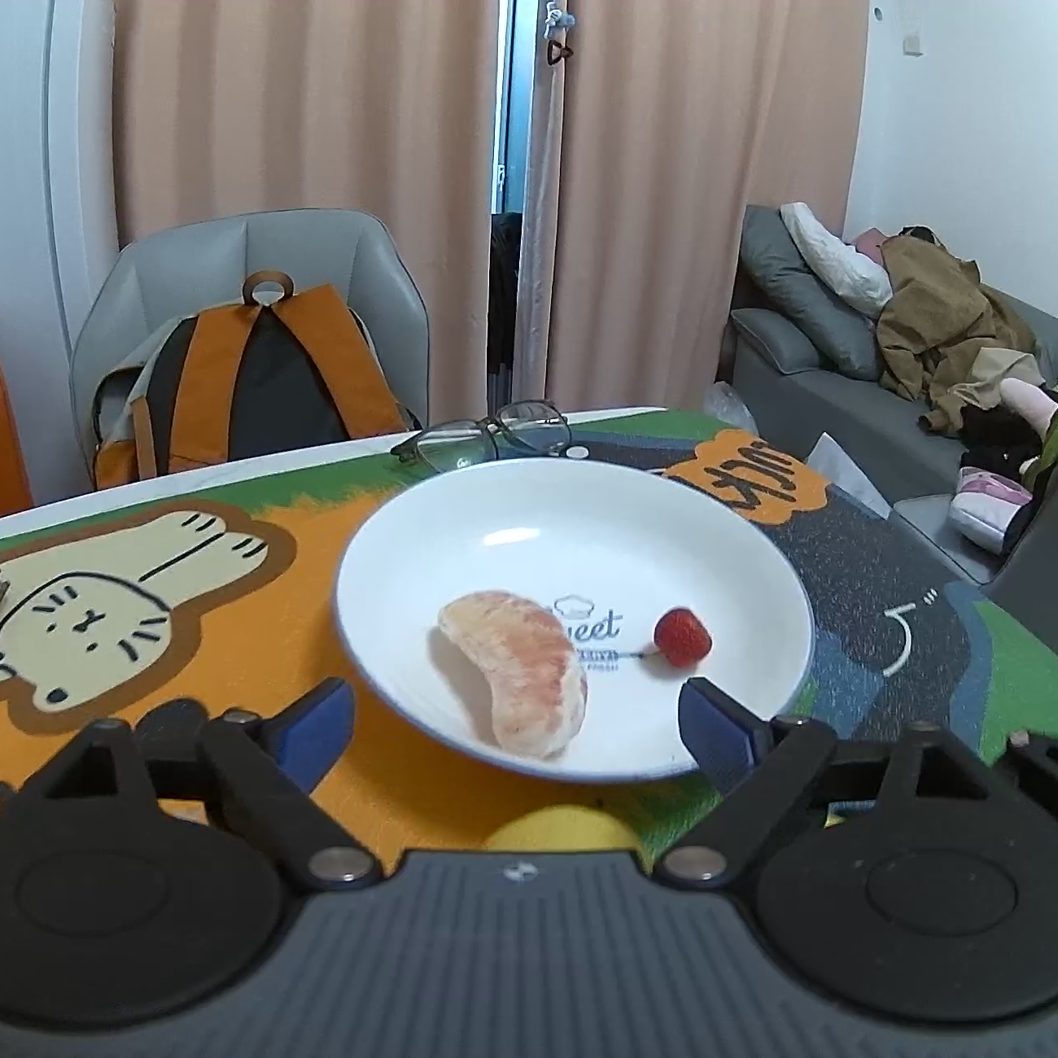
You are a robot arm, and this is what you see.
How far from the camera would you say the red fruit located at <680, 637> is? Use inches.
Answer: 9.6 in
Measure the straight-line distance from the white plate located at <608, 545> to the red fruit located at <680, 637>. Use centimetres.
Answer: 8.4 cm
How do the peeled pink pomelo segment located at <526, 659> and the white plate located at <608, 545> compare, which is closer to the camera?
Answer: the peeled pink pomelo segment
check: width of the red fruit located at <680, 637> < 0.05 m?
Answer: yes
